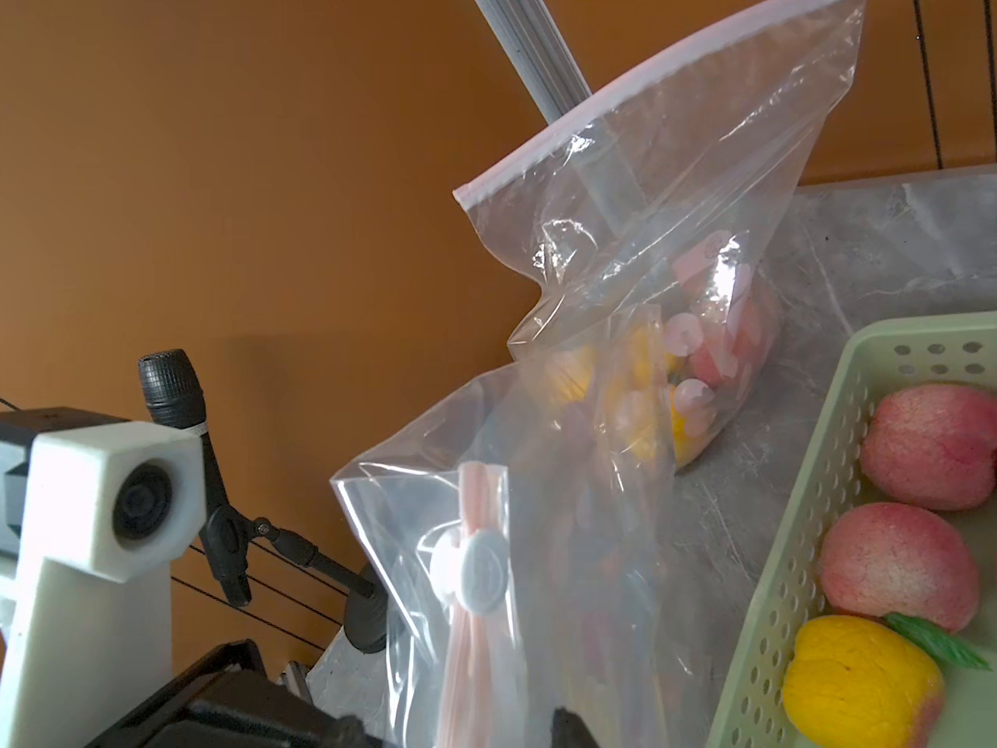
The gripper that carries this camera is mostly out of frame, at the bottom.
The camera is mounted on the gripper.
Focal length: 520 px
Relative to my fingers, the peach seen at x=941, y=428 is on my right.
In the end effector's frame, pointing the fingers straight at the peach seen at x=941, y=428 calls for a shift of 0.255 m right and 0.028 m down.
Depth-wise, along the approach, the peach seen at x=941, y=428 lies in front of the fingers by 0.191 m.
